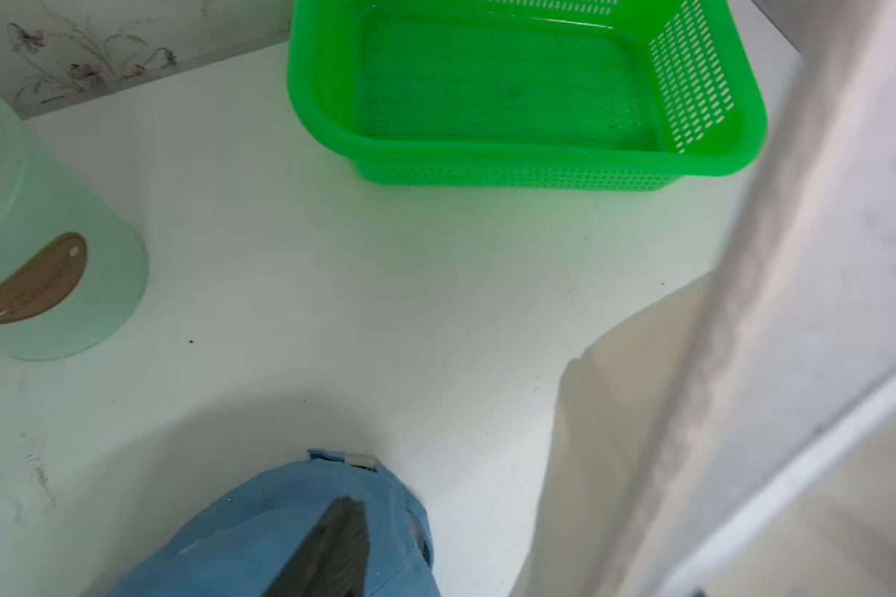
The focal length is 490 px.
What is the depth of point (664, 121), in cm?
49.5
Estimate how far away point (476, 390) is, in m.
0.37
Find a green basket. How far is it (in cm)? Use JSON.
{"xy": [516, 42], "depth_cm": 51.2}
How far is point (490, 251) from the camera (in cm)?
41.5
